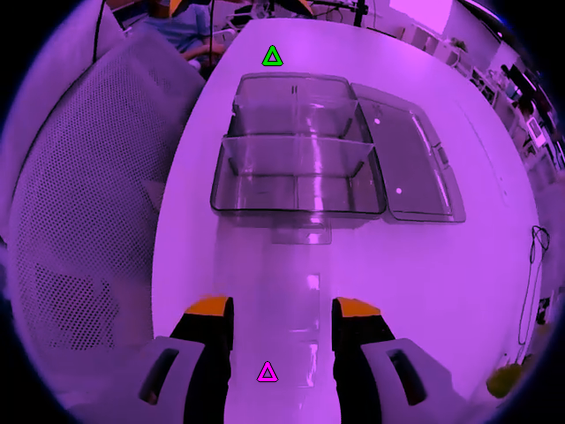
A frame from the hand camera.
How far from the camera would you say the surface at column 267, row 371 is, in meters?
0.113

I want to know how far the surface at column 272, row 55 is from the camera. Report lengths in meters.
0.253

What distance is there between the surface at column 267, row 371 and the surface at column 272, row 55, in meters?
0.450

